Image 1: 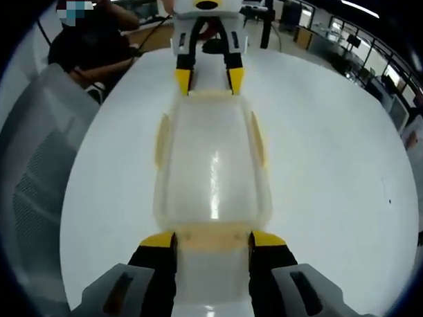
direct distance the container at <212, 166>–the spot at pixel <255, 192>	5.1 cm
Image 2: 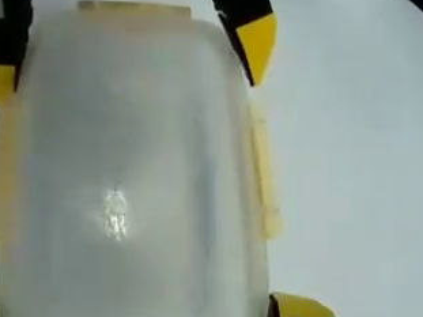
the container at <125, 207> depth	12.5 cm
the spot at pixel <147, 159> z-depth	13.6 cm
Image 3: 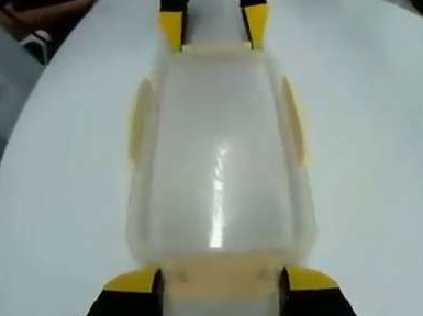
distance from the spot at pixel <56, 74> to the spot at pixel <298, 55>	26.5 cm
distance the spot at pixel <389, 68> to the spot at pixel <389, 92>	5.1 cm
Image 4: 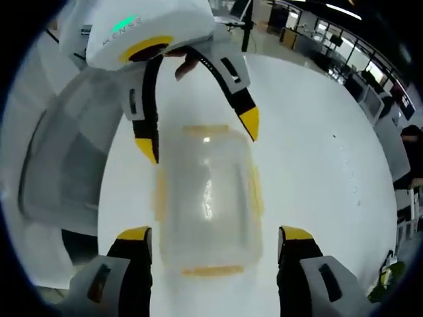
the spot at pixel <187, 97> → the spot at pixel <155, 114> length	20.3 cm
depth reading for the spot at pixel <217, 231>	19.3 cm
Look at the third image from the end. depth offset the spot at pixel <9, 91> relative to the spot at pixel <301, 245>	-9.2 cm
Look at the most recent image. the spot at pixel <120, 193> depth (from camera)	20.6 cm
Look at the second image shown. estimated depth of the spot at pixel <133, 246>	11.9 cm
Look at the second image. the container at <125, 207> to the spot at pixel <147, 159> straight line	2.6 cm
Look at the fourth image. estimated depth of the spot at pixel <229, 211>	20.7 cm
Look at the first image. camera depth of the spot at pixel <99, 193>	13.6 cm
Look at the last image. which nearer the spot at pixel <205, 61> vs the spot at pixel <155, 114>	the spot at pixel <205, 61>
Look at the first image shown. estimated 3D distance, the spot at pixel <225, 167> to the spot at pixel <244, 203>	4.2 cm
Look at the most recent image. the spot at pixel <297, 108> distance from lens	32.7 cm
